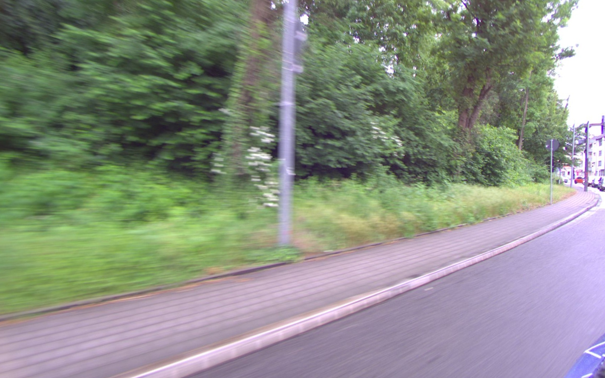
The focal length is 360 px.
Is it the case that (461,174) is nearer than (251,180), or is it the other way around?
(251,180)

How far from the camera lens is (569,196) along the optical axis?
2168cm

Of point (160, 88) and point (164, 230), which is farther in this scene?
point (160, 88)

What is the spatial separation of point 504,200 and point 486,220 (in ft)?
7.18

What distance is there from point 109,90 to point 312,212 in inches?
208

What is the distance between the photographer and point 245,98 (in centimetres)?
764

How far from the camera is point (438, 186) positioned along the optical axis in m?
14.1

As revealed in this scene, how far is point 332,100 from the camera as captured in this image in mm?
12096

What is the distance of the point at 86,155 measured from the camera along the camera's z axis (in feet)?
28.3

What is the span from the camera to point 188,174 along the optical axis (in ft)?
31.0

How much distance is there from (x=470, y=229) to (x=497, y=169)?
476 inches

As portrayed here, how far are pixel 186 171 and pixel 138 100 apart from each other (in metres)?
2.26

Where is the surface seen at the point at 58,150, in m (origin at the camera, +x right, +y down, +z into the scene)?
(-5.22, -0.79, 7.75)

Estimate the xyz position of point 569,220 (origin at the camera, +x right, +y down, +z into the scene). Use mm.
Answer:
(9191, 1022, 12135)

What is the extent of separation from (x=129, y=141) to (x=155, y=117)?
933 mm

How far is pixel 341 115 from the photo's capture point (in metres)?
11.6

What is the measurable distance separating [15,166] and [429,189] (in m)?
12.5

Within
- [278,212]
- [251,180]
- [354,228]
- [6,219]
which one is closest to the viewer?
[6,219]

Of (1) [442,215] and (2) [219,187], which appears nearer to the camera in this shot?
(2) [219,187]

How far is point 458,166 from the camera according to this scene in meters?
17.5

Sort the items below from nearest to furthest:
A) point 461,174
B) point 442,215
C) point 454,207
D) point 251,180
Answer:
point 251,180 < point 442,215 < point 454,207 < point 461,174

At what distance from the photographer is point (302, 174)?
12.2m

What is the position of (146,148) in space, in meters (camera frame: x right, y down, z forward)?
(-3.97, -0.99, 9.13)
